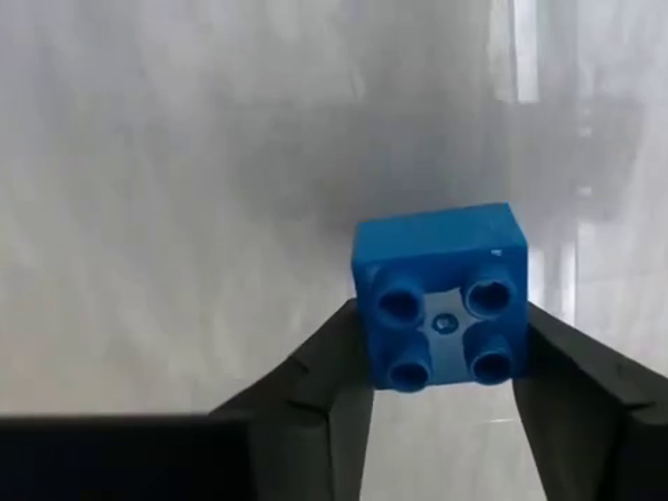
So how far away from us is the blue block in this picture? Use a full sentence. The camera depth at the blue block is 3.2 inches.
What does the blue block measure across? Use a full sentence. To grasp the blue block, the gripper must open about 1.2 inches.
